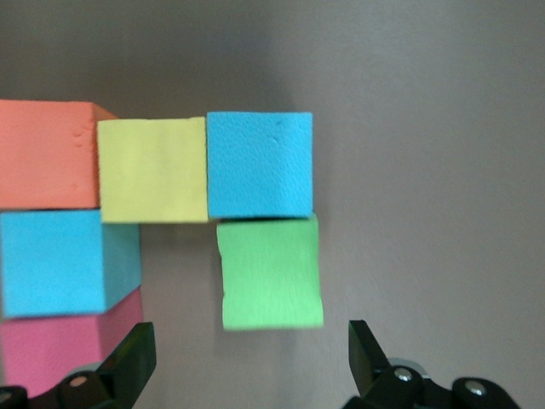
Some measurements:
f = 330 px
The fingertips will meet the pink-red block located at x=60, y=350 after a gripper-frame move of 11 centimetres to the left, 3 centimetres down and 2 centimetres forward.
